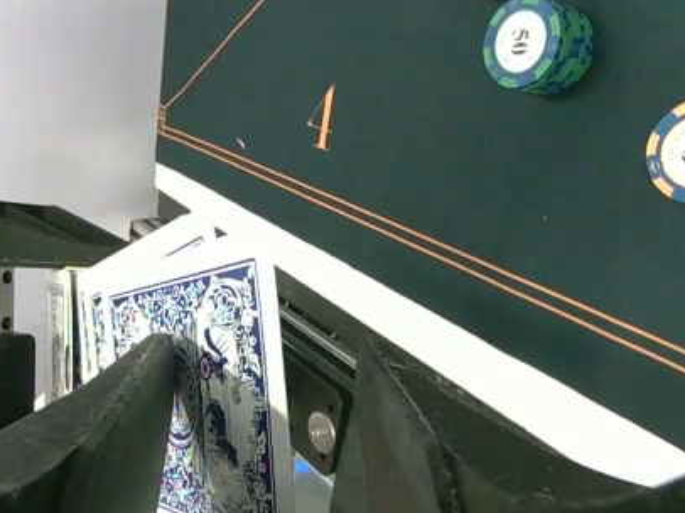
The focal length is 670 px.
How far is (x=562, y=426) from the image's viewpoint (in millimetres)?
334

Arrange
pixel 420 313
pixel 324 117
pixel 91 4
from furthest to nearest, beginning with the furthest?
1. pixel 91 4
2. pixel 324 117
3. pixel 420 313

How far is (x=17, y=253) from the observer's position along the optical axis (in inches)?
8.76

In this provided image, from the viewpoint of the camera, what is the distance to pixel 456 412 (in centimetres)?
10.1

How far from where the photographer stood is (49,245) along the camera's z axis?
22.7cm

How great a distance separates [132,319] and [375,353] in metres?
0.064

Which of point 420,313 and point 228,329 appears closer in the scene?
point 228,329

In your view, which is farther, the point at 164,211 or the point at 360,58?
the point at 164,211

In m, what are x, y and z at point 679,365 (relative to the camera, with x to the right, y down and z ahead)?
(0.139, 0.045, 0.288)

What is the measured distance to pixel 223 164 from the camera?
569mm

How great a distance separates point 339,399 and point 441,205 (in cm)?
15.8

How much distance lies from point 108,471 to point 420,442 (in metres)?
0.043

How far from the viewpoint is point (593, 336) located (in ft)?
1.040

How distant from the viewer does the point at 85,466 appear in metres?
0.077

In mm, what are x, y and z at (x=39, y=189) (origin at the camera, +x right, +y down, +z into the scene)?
(-311, -69, 657)

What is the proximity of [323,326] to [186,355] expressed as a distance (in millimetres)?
349

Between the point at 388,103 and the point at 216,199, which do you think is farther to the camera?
the point at 216,199

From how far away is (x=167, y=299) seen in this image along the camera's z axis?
0.145 m

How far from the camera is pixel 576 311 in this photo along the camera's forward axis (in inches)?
12.72

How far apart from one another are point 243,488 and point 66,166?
61.1cm

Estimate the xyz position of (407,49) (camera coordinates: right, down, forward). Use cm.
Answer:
(3.7, -12.0, 39.3)

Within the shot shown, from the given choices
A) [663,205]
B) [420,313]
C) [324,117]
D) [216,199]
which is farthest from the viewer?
[216,199]

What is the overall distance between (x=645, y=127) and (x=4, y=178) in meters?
0.573
